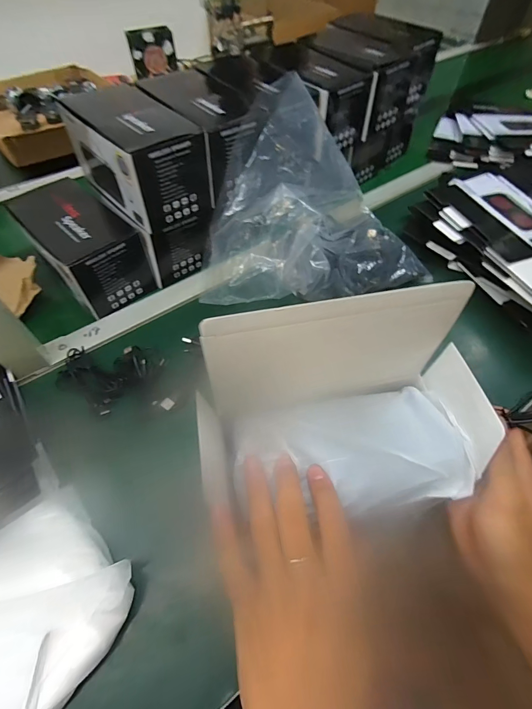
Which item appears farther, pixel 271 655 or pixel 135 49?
pixel 135 49

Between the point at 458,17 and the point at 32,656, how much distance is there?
2.115 meters

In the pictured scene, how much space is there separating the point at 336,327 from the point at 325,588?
17.9 cm

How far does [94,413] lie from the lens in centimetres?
39.6

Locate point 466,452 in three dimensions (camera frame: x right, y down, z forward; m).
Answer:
(0.158, 0.077, 0.273)

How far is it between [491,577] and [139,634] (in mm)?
293

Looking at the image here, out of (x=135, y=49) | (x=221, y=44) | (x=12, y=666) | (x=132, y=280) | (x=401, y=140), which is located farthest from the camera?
(x=221, y=44)

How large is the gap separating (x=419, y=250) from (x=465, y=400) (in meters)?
0.382

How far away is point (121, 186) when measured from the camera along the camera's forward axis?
0.445m

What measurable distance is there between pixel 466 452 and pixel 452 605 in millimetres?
380

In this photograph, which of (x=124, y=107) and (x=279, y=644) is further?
(x=124, y=107)

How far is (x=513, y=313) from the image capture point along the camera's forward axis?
0.491 meters

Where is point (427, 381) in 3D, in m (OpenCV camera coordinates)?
(0.149, 0.025, 0.320)

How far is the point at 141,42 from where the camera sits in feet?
3.212

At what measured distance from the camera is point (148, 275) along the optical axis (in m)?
0.521

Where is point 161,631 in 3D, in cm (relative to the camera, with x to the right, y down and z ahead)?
(-8.9, 23.7, 29.6)

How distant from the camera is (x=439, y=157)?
79.1cm

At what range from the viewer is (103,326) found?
0.495 metres

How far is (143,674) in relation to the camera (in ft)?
0.931

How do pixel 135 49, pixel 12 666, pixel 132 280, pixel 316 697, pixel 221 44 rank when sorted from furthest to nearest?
pixel 221 44
pixel 135 49
pixel 132 280
pixel 12 666
pixel 316 697

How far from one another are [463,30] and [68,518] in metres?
2.021

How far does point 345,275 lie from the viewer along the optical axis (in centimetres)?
46.1

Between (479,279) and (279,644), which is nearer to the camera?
(279,644)
